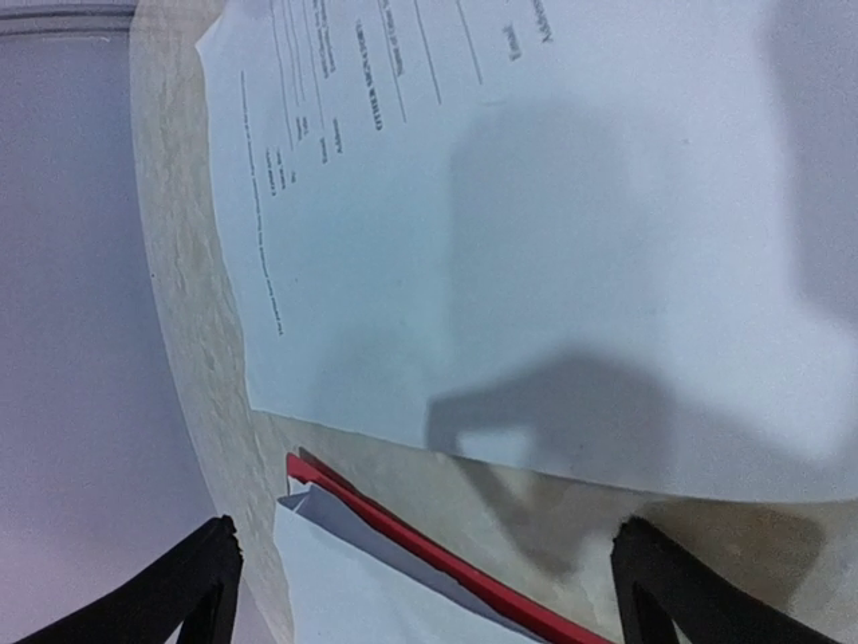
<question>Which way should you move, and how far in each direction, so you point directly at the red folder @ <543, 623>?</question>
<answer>3.6 cm right / 4.7 cm down</answer>
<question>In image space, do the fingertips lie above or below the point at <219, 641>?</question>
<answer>above</answer>
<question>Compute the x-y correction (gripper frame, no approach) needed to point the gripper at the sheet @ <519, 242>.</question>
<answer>2.1 cm right / 6.0 cm up</answer>
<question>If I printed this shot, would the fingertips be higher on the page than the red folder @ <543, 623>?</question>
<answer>yes</answer>
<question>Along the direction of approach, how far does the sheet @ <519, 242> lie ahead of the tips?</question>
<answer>approx. 3.6 cm</answer>
